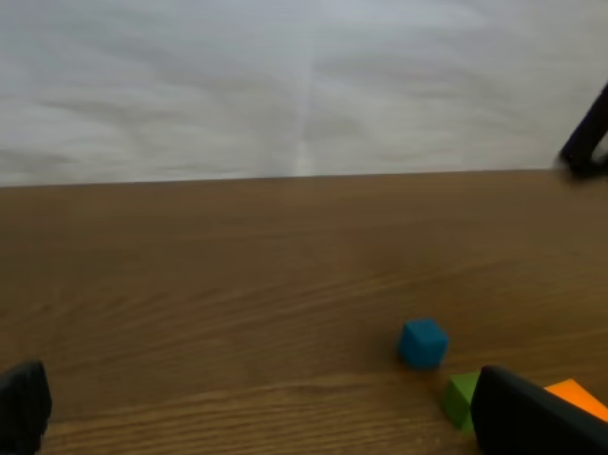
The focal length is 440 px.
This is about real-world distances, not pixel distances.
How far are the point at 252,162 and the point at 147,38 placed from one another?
0.219 meters

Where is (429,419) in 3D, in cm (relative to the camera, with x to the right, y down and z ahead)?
(8.6, 13.3, 31.6)

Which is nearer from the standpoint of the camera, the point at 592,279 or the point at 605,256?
the point at 592,279

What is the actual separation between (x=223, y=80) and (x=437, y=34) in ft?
1.026

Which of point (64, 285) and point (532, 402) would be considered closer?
point (532, 402)

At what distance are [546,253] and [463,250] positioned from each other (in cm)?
10.5

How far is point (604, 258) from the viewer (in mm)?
571

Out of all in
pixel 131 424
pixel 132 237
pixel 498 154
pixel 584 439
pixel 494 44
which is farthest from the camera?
pixel 498 154

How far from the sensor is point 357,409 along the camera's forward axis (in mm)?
313

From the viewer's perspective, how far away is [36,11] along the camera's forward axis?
460 mm

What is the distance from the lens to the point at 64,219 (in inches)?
19.14

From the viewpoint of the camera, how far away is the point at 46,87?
0.501 m

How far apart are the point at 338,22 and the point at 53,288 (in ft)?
1.557

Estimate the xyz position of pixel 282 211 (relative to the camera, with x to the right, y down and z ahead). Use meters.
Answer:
(-0.030, -0.021, 0.576)

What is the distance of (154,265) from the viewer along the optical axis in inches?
16.97

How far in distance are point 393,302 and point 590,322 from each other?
187mm

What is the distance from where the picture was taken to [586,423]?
0.073m

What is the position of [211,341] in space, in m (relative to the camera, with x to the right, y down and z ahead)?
(-0.075, 0.092, 0.350)

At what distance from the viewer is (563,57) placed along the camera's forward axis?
74.5 cm

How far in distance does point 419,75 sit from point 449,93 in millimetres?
65

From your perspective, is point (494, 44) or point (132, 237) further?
point (494, 44)

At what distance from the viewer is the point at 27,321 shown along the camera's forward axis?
338mm

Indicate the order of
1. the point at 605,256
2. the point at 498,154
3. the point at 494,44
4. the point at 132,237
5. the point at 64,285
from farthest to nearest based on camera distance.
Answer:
the point at 498,154
the point at 494,44
the point at 605,256
the point at 132,237
the point at 64,285
